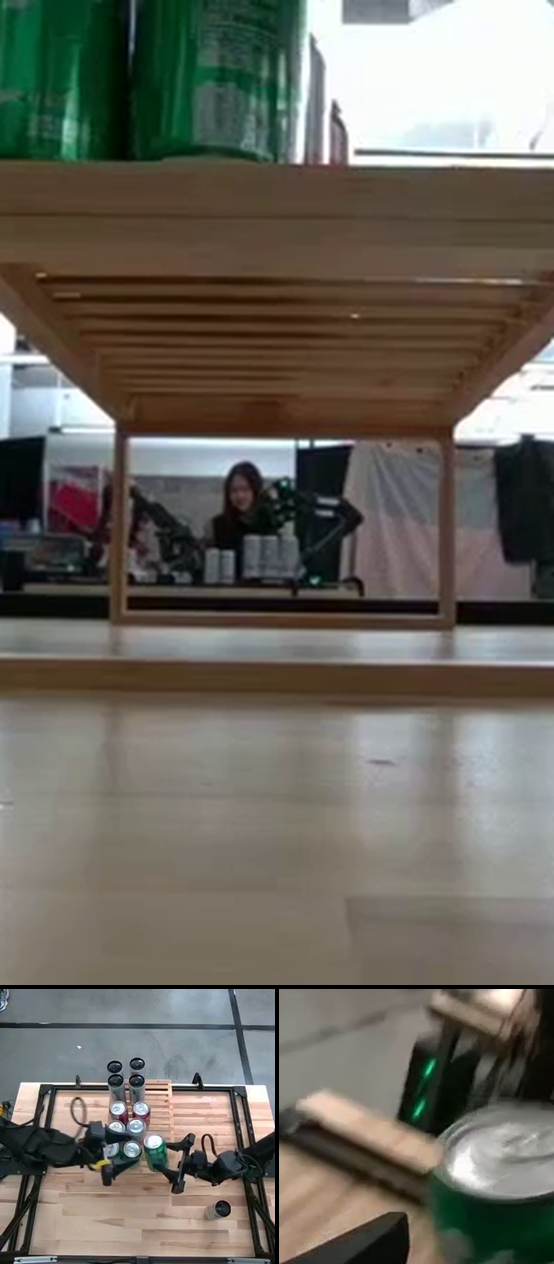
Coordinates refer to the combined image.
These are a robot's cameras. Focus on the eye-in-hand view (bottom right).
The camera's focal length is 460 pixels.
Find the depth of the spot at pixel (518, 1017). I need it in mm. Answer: 1822mm
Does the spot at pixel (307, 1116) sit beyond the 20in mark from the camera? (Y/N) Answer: Y
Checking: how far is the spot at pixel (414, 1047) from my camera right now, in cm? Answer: 233.0cm
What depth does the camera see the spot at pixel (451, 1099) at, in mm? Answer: 2331mm
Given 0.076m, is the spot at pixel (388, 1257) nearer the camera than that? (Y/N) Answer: N
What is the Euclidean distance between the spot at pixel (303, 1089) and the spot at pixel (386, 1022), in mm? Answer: 1366mm
